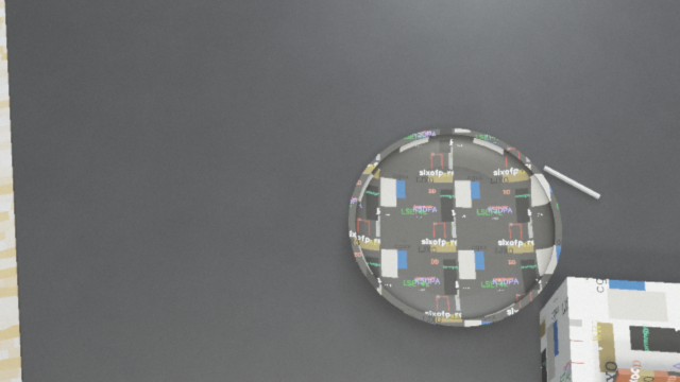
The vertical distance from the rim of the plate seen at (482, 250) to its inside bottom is 1.4 centimetres.
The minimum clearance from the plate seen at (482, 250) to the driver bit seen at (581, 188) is 1.4 centimetres.
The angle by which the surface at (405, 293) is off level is 22 deg.
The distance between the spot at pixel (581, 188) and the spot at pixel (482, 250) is 9.3 centimetres.
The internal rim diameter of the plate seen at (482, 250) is 14.5 centimetres.
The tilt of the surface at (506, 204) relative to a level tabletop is 0 deg.
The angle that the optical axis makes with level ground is 66 deg.
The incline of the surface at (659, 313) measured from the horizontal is 0 deg.
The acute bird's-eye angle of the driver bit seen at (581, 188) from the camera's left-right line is 32 deg.
